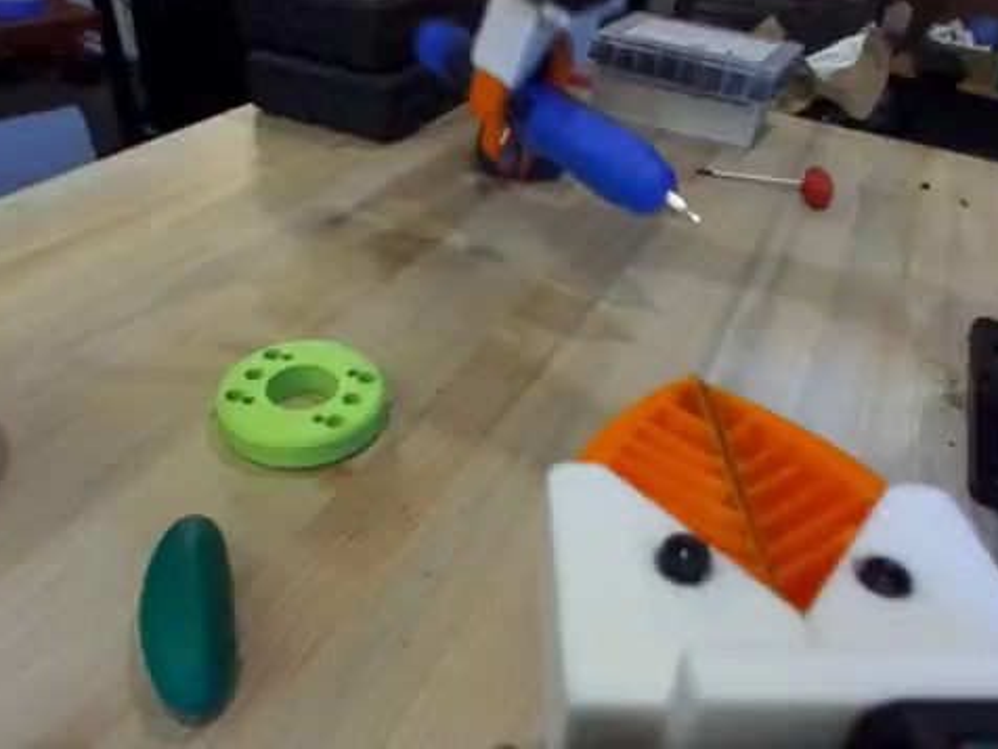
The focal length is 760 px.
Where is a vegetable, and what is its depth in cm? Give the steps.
Position in the image: (187, 615)
Edge pixels: (133, 625), (235, 625)
Apparent span = 235 - 133 = 102 px
Real span ≈ 3.7 cm
Depth = focal length · real span / apparent span = 760 · 3.7 / 102 = 27.6 cm
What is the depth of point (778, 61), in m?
0.785
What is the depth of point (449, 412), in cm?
43.4
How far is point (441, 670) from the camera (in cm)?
30.8
